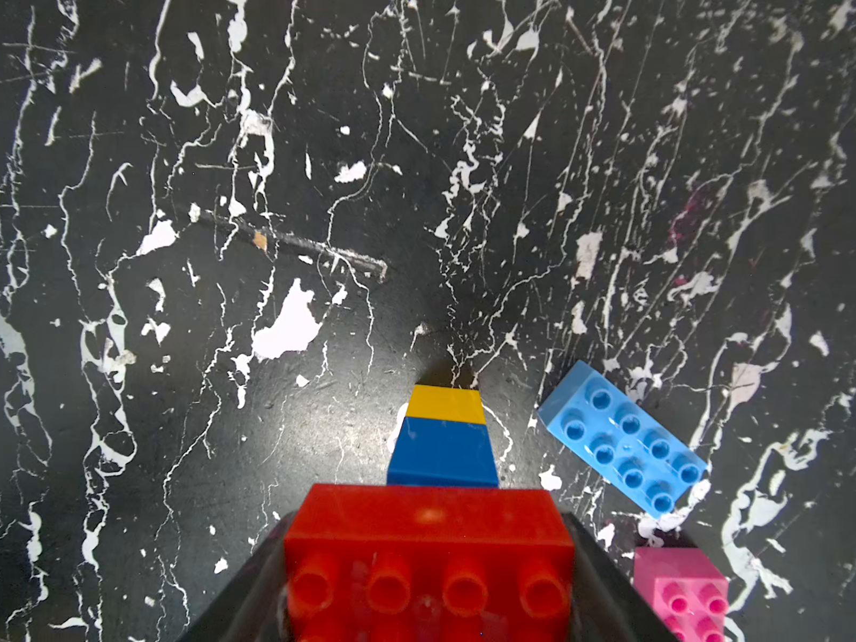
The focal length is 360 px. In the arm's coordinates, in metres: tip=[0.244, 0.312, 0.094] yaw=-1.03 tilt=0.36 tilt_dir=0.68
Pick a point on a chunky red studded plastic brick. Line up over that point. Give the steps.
Chunky red studded plastic brick: at (414, 565)
Going straight down, the gripper lands at: (436, 529)
Offset right in the picture ~ -0.004 m
Offset up in the picture ~ 0.003 m
Picture right, in the arm's axes = (cos(yaw), sin(yaw)) = (cos(-1.03), sin(-1.03)) = (0.515, -0.857)
Picture up, in the arm's axes = (-sin(yaw), cos(yaw)) = (0.857, 0.515)
Move = offset right * picture right + offset up * picture up = -0.004 * (0.515, -0.857) + 0.003 * (0.857, 0.515) = (0.001, 0.005) m
Target = tip + move = (0.244, 0.312) + (0.001, 0.005) = (0.245, 0.317) m
Length of the move = sqrt(0.001**2 + 0.005**2) = 0.005 m
Already lined up (within 0.02 m)? 0.005 < 0.02, so yes
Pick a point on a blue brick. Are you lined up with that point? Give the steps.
Blue brick: at (593, 418)
Going straight down, the gripper lands at: (436, 529)
Offset right in the picture ~ 0.064 m
Offset up in the picture ~ 0.007 m
Picture right, in the arm's axes = (cos(yaw), sin(yaw)) = (cos(-1.03), sin(-1.03)) = (0.515, -0.857)
Picture up, in the arm's axes = (-sin(yaw), cos(yaw)) = (0.857, 0.515)
Move = offset right * picture right + offset up * picture up = 0.064 * (0.515, -0.857) + 0.007 * (0.857, 0.515) = (0.039, -0.051) m
Target = tip + move = (0.244, 0.312) + (0.039, -0.051) = (0.283, 0.261) m
Length of the move = sqrt(0.039**2 + (-0.051)**2) = 0.064 m
Lined up (within 0.02 m)? 0.064 >= 0.02, so no
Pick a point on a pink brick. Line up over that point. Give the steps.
Pink brick: at (678, 580)
Going straight down, the gripper lands at: (436, 529)
Offset right in the picture ~ 0.107 m
Offset up in the picture ~ -0.064 m
Picture right, in the arm's axes = (cos(yaw), sin(yaw)) = (cos(-1.03), sin(-1.03)) = (0.515, -0.857)
Picture up, in the arm's axes = (-sin(yaw), cos(yaw)) = (0.857, 0.515)
Move = offset right * picture right + offset up * picture up = 0.107 * (0.515, -0.857) + (-0.064) * (0.857, 0.515) = (0.000, -0.125) m
Target = tip + move = (0.244, 0.312) + (0.000, -0.125) = (0.244, 0.187) m
Length of the move = sqrt(0.000**2 + (-0.125)**2) = 0.125 m
Already lined up (within 0.02 m)? 0.125 >= 0.02, so no
